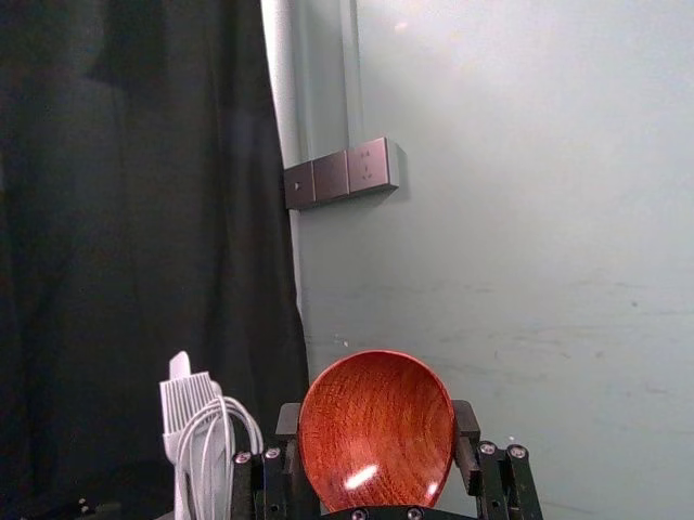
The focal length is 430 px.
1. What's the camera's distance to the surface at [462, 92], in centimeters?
The surface at [462, 92] sits about 69.0 cm away.
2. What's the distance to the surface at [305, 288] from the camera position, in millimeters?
Around 923 mm.
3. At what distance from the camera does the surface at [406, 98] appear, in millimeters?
Depth: 752 mm.
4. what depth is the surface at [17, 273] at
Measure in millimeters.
I'd say 663 mm.
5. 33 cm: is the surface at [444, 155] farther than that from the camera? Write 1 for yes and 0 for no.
1
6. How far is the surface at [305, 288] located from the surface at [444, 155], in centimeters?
About 40.4 cm apart.
